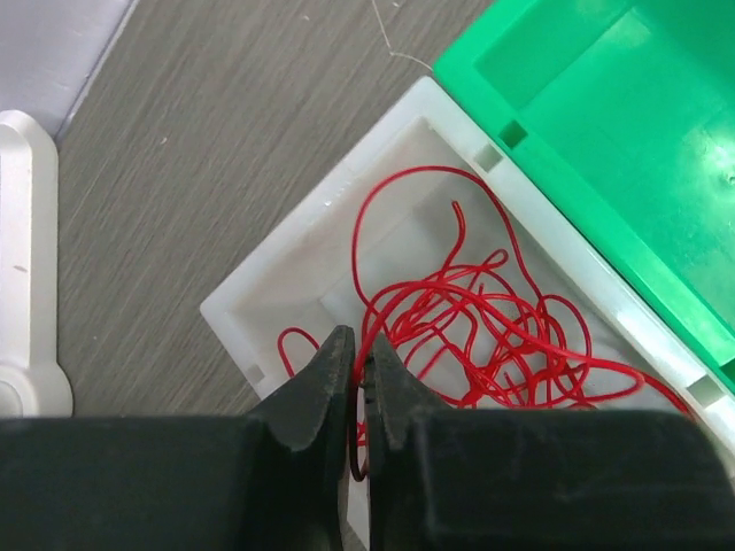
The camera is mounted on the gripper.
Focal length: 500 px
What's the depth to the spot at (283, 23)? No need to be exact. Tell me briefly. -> In camera coordinates, the spot at (283, 23) has a depth of 27 cm.
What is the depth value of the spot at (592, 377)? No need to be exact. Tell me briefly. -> Seen from the camera, the spot at (592, 377) lies at a depth of 21 cm.
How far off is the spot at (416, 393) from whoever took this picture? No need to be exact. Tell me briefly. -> In this image, the depth of the spot at (416, 393) is roughly 9 cm.
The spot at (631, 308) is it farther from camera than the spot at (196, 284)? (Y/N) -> N
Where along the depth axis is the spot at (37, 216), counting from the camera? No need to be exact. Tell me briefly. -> From where the picture was taken, the spot at (37, 216) is about 31 cm away.
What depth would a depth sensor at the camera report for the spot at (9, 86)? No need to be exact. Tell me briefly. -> The distance from the camera to the spot at (9, 86) is 30 cm.
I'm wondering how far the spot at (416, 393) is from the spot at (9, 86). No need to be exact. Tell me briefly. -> Measured point to point, the spot at (9, 86) and the spot at (416, 393) are 34 cm apart.
